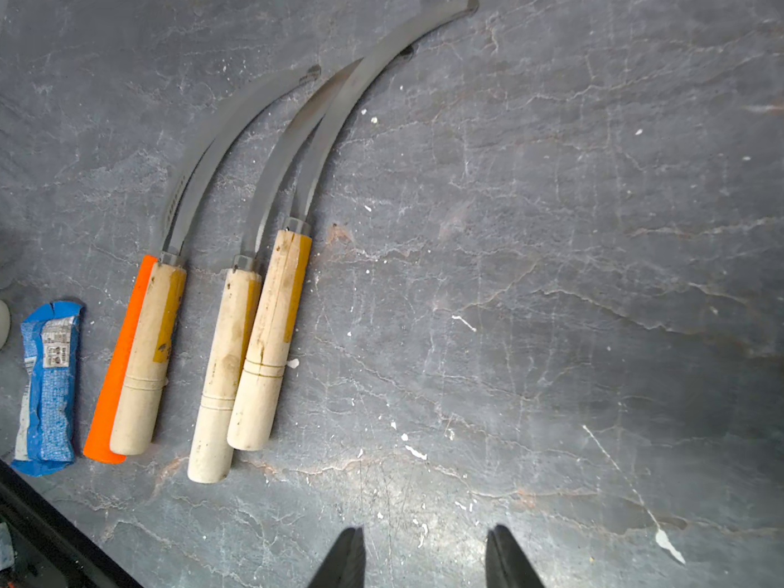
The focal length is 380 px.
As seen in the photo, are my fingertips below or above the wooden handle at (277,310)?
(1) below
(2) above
(1) below

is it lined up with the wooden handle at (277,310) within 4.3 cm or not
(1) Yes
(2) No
(2) No

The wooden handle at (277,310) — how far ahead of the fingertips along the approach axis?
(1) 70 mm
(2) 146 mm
(2) 146 mm

